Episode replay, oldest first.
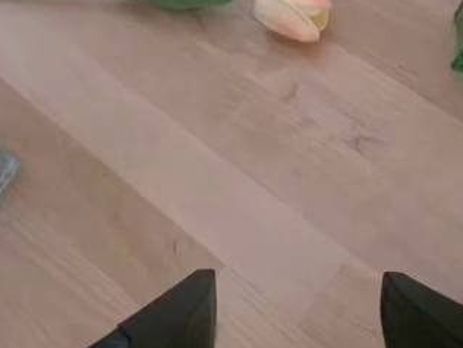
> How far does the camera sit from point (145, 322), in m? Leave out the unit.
0.075
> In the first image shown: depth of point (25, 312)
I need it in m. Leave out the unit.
0.274
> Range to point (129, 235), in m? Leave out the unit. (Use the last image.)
0.274
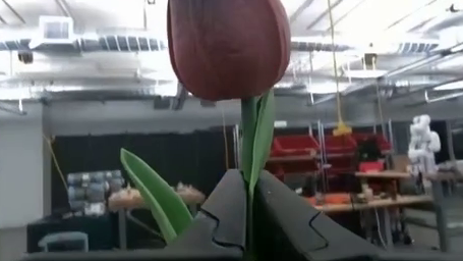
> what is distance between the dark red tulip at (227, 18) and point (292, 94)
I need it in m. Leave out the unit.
5.220
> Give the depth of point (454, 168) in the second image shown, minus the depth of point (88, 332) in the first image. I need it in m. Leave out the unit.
3.175
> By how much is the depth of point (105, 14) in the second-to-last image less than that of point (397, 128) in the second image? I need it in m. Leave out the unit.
4.735
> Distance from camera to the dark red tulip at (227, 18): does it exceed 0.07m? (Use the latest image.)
Yes.
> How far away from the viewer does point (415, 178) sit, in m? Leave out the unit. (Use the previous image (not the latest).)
0.248
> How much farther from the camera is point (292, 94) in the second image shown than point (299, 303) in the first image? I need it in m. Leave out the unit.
4.949
